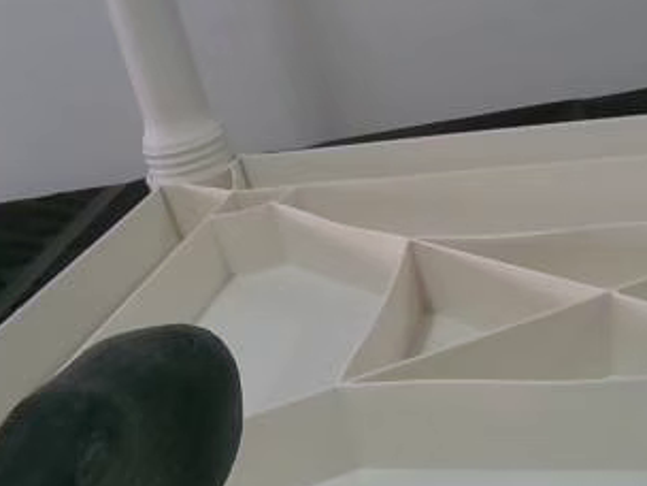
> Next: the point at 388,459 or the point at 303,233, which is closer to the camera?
The point at 388,459, I think.
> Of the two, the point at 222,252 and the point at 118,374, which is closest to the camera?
the point at 118,374
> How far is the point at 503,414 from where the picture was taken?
0.235 m from the camera.
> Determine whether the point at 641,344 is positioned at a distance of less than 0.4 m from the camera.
yes
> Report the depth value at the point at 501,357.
That's 0.259 m.
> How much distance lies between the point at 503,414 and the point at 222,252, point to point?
It's about 0.210 m.
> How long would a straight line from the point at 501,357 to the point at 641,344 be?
About 0.043 m apart.
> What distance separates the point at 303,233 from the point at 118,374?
They're about 0.312 m apart.
